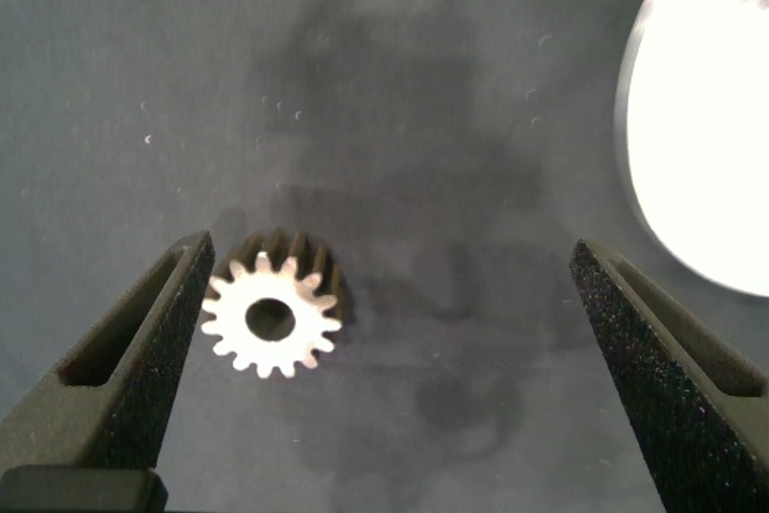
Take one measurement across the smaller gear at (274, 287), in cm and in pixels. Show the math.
True size ≈ 4.8 cm
Edge pixels: (266, 377), (280, 232)
Apparent size = √((280 - 266)² + (377 - 232)²) = 146 px
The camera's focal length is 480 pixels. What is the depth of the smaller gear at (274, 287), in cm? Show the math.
Distance from the camera = focal length · true size / apparent size = 480 · 4.8 / 146 = 15.8 cm
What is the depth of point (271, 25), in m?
0.139
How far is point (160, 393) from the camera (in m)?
0.091
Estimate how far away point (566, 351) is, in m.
0.178
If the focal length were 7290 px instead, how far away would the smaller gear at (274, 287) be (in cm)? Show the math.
Distance from the camera = focal length · true size / apparent size = 7290 · 4.8 / 146 = 239.7 cm
